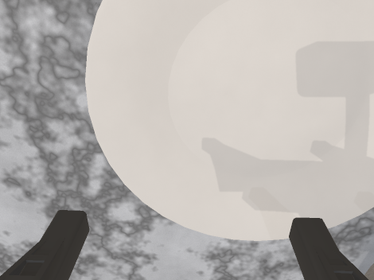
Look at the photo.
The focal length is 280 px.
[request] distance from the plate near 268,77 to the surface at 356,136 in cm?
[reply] About 8.8cm
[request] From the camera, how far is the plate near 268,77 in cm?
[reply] About 20.5cm
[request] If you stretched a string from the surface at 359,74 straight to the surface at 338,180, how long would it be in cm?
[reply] About 8.8cm
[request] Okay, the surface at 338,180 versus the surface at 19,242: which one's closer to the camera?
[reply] The surface at 338,180
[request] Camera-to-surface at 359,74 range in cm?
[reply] About 20.3cm
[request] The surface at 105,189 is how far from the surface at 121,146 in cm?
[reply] About 6.6cm
